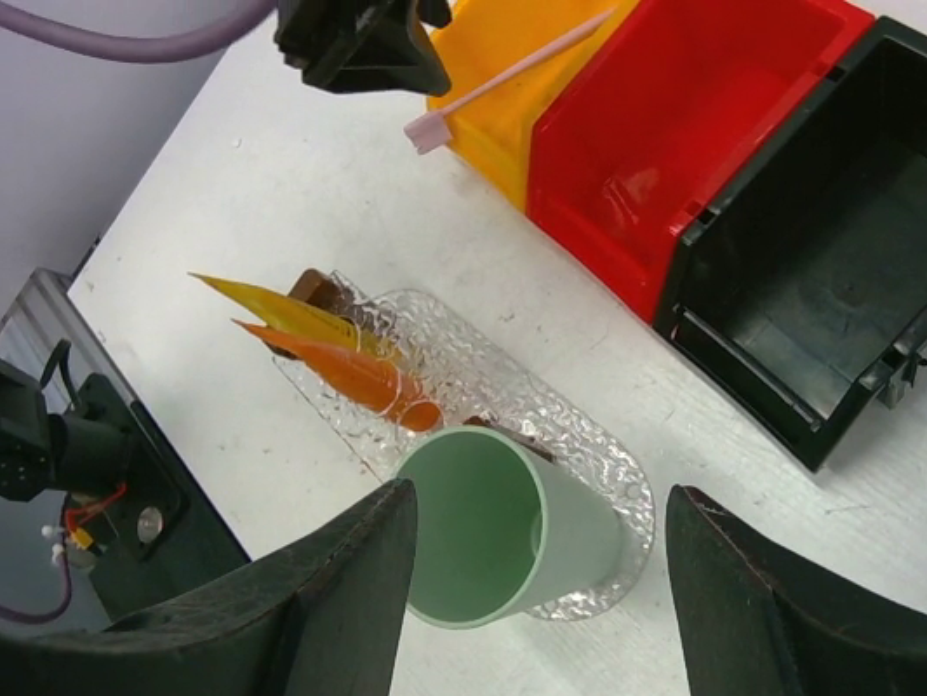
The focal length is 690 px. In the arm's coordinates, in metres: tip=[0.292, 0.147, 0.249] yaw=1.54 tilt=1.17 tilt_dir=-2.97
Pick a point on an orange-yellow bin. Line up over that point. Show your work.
Orange-yellow bin: at (491, 35)
Going straight down, the gripper lands at: (736, 560)
Gap right in the picture ≈ -0.132 m
Gap up in the picture ≈ 0.349 m
Picture right, in the arm's axes = (cos(yaw), sin(yaw)) = (cos(1.54), sin(1.54)) = (0.031, 1.000)
Picture up, in the arm's axes = (-sin(yaw), cos(yaw)) = (-1.000, 0.031)
Move = gap right × picture right + gap up × picture up = -0.132 × (0.031, 1.000) + 0.349 × (-1.000, 0.031) = (-0.353, -0.121) m
New position = tip + move = (0.292, 0.147) + (-0.353, -0.121) = (-0.061, 0.026) m
Distance to move = √((-0.353)² + (-0.121)²) = 0.373 m
Already lined up (within 0.02 m)? 0.373 ≥ 0.02, so no
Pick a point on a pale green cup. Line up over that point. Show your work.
Pale green cup: at (513, 535)
Going straight down, the gripper lands at: (736, 560)
Gap right in the picture ≈ -0.123 m
Gap up in the picture ≈ 0.016 m
Picture right, in the arm's axes = (cos(yaw), sin(yaw)) = (cos(1.54), sin(1.54)) = (0.031, 1.000)
Picture up, in the arm's axes = (-sin(yaw), cos(yaw)) = (-1.000, 0.031)
Move = gap right × picture right + gap up × picture up = -0.123 × (0.031, 1.000) + 0.016 × (-1.000, 0.031) = (-0.020, -0.123) m
New position = tip + move = (0.292, 0.147) + (-0.020, -0.123) = (0.272, 0.024) m
Distance to move = √((-0.020)² + (-0.123)²) = 0.125 m
Already lined up (within 0.02 m)? 0.125 ≥ 0.02, so no
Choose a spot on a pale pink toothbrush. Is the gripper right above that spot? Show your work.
Pale pink toothbrush: at (428, 131)
Going straight down, the gripper lands at: (736, 560)
Gap right in the picture ≈ -0.179 m
Gap up in the picture ≈ 0.288 m
Picture right, in the arm's axes = (cos(yaw), sin(yaw)) = (cos(1.54), sin(1.54)) = (0.031, 1.000)
Picture up, in the arm's axes = (-sin(yaw), cos(yaw)) = (-1.000, 0.031)
Move = gap right × picture right + gap up × picture up = -0.179 × (0.031, 1.000) + 0.288 × (-1.000, 0.031) = (-0.294, -0.170) m
New position = tip + move = (0.292, 0.147) + (-0.294, -0.170) = (-0.002, -0.023) m
Distance to move = √((-0.294)² + (-0.170)²) = 0.340 m
Lined up (within 0.02 m)? 0.340 ≥ 0.02, so no
